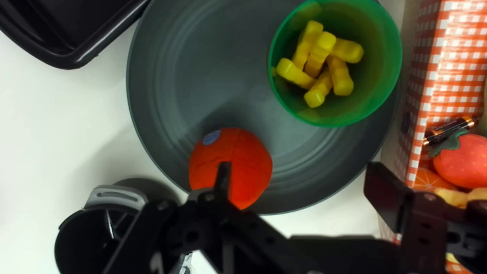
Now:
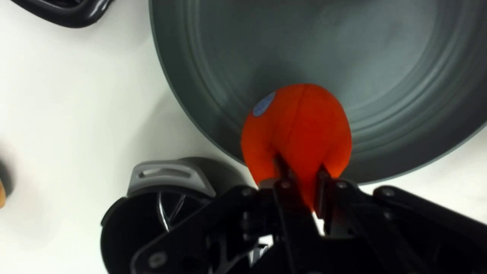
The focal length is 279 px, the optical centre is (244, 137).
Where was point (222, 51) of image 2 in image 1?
[177, 103]
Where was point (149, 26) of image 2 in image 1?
[122, 74]
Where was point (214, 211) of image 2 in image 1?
on the gripper
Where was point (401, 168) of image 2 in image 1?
[292, 207]
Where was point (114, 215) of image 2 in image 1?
[71, 223]
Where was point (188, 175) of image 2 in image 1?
[136, 199]
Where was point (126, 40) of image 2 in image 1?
[101, 80]
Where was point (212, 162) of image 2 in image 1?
[158, 183]
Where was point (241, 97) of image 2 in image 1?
[187, 139]
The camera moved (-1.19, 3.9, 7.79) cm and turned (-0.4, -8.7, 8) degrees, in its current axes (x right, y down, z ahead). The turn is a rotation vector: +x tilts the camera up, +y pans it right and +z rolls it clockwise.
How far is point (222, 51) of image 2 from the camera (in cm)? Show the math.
In image 1: (177, 103)
Lens distortion: small
Without the rotation = (177, 103) rotated by (0.4, 8.7, -8) degrees = (216, 108)
Disparity in y = 108 - 51 = 57 px
Pixels from centre = 108 - 137 = -29 px
Depth = (focal length × move down - pixels from centre × move ahead) / disparity = (279 × 3.9 - (-29) × 7.79) / 57 = (1088.1 - (-225.91)) / 57 = 1314.01 / 57 = 23.1 cm
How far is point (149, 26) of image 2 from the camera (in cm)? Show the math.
In image 1: (122, 74)
Lens distortion: small
Without the rotation = (122, 74) rotated by (0.4, 8.7, -8) degrees = (162, 89)
Disparity in y = 89 - 26 = 63 px
Pixels from centre = 89 - 137 = -48 px
Depth = (focal length × move down - pixels from centre × move ahead) / disparity = (279 × 3.9 - (-48) × 7.79) / 63 = (1088.1 - (-373.92)) / 63 = 1462.02 / 63 = 23.2 cm
